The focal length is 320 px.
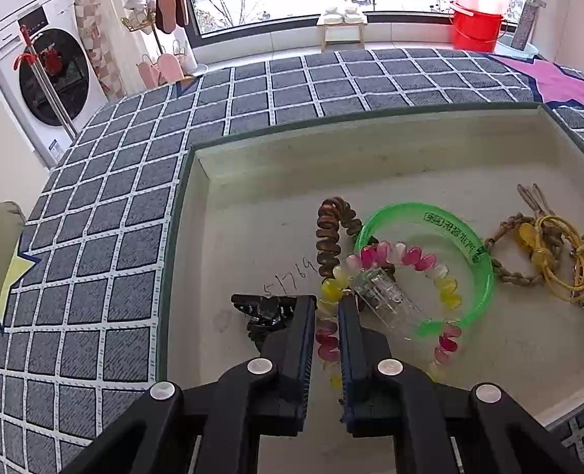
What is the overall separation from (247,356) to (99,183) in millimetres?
232

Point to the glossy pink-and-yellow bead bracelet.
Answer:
[389,269]

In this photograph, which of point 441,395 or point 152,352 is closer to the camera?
point 441,395

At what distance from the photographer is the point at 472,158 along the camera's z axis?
0.664ft

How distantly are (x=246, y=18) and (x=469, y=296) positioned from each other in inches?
80.14

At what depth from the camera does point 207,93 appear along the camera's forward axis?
32.7cm

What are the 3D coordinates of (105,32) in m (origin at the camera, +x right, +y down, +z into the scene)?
(-1.057, -1.073, 1.224)

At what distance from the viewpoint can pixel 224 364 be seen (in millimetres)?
150

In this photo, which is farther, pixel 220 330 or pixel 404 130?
pixel 404 130

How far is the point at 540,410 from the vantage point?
4.02 inches

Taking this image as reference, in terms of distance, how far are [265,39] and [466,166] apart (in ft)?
6.128

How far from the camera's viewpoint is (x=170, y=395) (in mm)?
69

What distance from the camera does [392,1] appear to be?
1449 millimetres

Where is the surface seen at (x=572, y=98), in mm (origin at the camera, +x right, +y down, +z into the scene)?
(341, -171, 245)

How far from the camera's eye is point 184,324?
0.151m

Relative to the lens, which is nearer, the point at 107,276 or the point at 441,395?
the point at 441,395

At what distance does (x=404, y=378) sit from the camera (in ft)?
0.236
